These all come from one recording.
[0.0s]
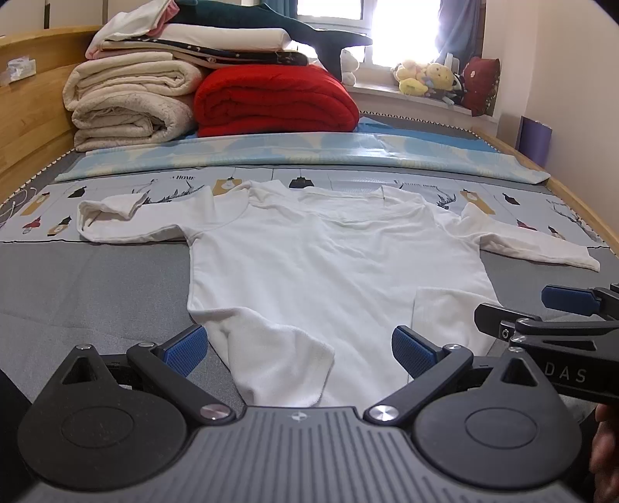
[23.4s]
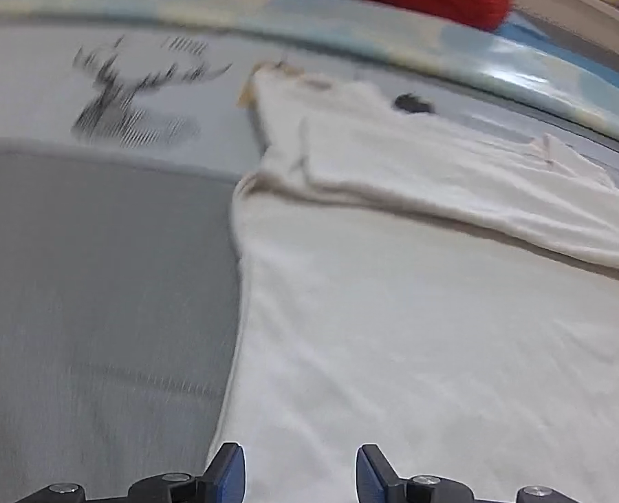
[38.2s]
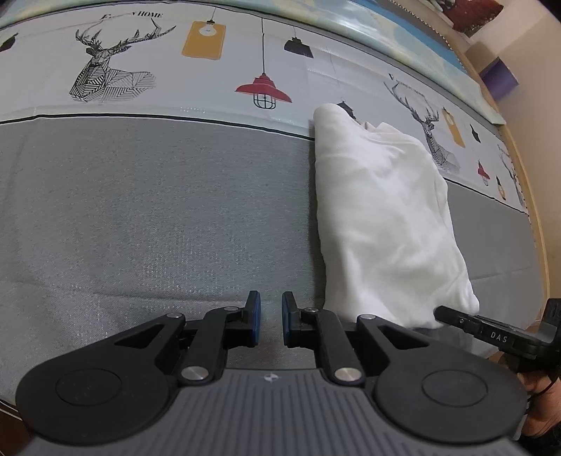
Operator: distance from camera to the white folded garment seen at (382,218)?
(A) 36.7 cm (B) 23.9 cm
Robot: (B)
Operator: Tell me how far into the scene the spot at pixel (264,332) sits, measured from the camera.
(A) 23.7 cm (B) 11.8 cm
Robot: (A)
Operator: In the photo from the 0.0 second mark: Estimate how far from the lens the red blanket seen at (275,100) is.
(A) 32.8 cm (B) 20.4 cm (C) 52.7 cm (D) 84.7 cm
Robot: (D)
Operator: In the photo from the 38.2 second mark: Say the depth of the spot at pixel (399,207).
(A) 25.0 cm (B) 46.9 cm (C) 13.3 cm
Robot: (A)
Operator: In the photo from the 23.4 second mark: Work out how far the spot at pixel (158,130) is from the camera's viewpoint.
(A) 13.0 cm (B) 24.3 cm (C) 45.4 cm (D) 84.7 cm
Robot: (C)
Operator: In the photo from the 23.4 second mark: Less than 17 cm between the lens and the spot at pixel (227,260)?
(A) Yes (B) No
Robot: (B)
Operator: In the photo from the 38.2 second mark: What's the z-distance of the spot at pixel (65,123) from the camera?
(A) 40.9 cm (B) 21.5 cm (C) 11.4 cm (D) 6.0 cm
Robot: (B)
